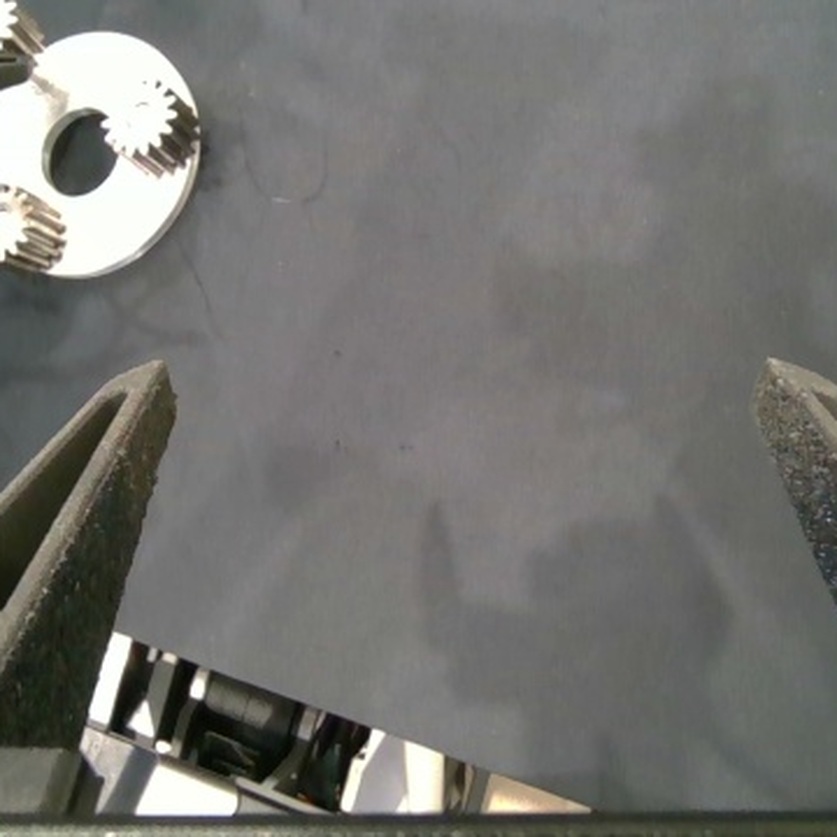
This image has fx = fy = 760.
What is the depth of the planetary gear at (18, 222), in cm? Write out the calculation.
Real span ≈ 3.9 cm
Endpoints: (9, 264), (25, 191)
Span in pixels = sqrt((25 - 9)^2 + (264 - 191)^2) = 75 px
Distance from the camera = focal length * real span / span in pixels = 760 * 3.9 / 75 = 39.5 cm
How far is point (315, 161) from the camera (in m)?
0.388
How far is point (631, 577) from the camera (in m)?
0.332
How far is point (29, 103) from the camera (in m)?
0.420
